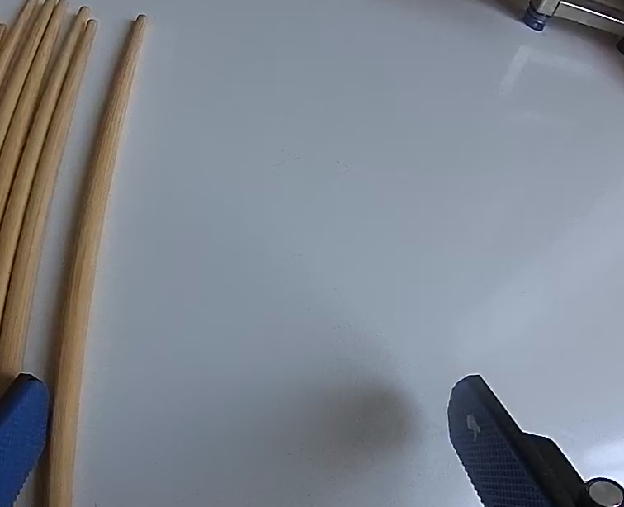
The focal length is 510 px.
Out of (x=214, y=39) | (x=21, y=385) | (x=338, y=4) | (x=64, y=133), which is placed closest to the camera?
(x=21, y=385)

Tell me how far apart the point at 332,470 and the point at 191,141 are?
0.10 metres

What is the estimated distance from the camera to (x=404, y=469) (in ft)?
0.39

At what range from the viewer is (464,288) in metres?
0.14

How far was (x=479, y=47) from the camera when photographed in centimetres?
20.1

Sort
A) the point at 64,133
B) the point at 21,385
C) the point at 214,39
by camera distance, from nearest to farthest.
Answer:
the point at 21,385
the point at 64,133
the point at 214,39

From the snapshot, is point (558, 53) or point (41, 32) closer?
point (41, 32)

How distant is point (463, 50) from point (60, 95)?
6.28 inches

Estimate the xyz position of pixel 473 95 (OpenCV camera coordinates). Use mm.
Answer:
(64, -61, 185)

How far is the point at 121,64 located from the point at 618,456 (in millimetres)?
207

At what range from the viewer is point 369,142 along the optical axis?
0.533ft

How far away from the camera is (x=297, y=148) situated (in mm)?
156

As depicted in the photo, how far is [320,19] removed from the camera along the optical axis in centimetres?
19.0

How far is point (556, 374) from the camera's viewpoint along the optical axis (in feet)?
0.45

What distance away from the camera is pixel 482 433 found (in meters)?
0.10

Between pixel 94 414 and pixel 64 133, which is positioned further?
pixel 64 133

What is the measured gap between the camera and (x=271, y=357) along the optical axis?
0.409 feet

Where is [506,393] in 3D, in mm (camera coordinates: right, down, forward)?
(55, 39, 131)

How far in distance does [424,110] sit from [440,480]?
0.401 feet

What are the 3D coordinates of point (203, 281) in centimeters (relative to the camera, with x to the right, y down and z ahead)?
(-2.8, 0.7, 13.0)

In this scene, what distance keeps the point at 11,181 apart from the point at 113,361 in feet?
0.21

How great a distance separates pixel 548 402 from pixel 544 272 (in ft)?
0.14

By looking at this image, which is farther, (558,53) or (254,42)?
(558,53)
